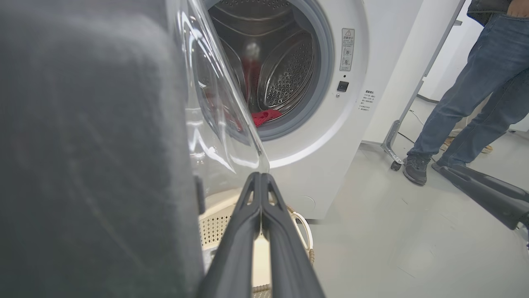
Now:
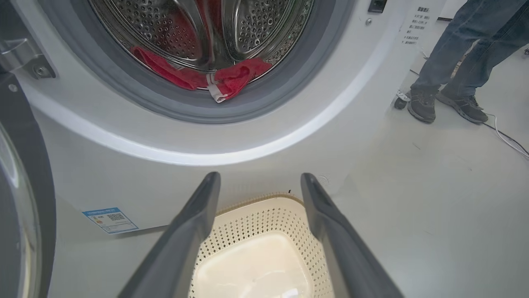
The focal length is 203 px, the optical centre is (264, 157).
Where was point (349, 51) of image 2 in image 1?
[326, 110]
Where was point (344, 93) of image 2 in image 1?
[324, 135]
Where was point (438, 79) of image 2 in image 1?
[428, 148]
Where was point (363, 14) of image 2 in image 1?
[334, 91]
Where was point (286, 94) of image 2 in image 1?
[287, 130]
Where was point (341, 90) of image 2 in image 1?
[323, 133]
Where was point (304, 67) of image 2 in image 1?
[299, 115]
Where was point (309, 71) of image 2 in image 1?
[302, 118]
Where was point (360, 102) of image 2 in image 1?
[336, 143]
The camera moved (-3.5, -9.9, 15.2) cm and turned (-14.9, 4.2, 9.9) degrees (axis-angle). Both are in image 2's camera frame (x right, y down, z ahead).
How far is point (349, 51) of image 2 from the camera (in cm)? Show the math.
Same point in image 1: (326, 110)
Lens distortion: small
With the camera's turn undone = (326, 110) rotated by (14.9, -4.2, -9.9) degrees = (301, 41)
Parallax in x = 301 - 349 = -48 px
Pixels from centre = 301 - 264 = 37 px
Depth = (focal length * move right - pixels from centre * move ahead) / parallax = (203 * (-3.5) - 37 * 15.2) / (-48) = (-710.5 - 562.4) / (-48) = -1272.9 / (-48) = 26.5 cm
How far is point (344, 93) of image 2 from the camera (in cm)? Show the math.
Same point in image 1: (324, 135)
Lens distortion: small
With the camera's turn undone = (324, 135) rotated by (14.9, -4.2, -9.9) degrees = (302, 70)
Parallax in x = 302 - 344 = -42 px
Pixels from centre = 302 - 264 = 38 px
Depth = (focal length * move right - pixels from centre * move ahead) / parallax = (203 * (-3.5) - 38 * 15.2) / (-42) = (-710.5 - 577.6) / (-42) = -1288.1 / (-42) = 30.7 cm
